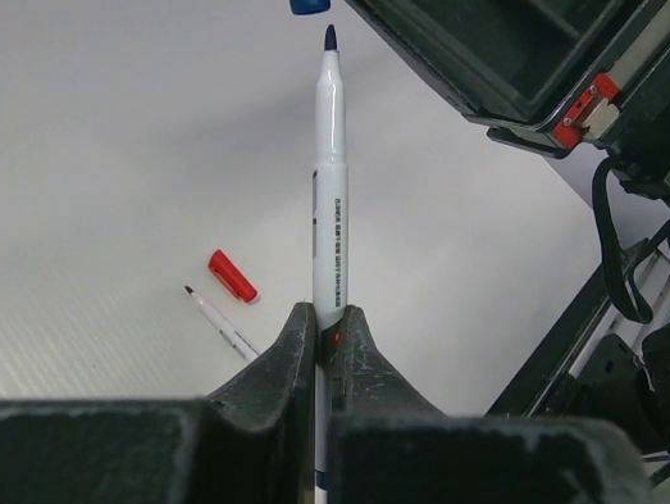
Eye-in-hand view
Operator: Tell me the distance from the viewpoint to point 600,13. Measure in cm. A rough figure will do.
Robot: Its depth is about 12 centimeters.
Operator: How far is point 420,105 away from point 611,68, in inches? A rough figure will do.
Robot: Best guess: 18 inches.
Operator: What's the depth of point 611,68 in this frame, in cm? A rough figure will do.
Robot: About 12 centimeters from the camera.
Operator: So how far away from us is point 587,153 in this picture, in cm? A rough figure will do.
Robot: Roughly 61 centimeters.
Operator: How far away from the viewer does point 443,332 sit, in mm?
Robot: It's roughly 409 millimeters from the lens.
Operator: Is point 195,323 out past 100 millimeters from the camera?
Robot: yes
